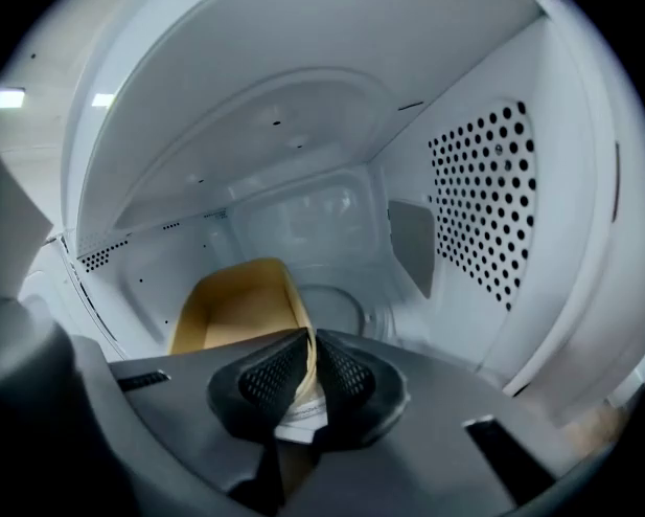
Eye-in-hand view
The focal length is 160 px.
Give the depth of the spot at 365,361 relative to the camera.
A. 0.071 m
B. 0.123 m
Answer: A
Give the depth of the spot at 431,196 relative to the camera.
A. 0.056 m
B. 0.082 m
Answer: B
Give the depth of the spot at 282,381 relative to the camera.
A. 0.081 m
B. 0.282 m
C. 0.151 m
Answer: A
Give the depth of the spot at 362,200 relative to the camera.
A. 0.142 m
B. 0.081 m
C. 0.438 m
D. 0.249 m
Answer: D
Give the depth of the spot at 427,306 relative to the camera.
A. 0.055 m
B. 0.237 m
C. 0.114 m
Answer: C
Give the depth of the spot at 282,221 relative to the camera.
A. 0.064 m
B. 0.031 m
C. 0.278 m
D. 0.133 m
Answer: C
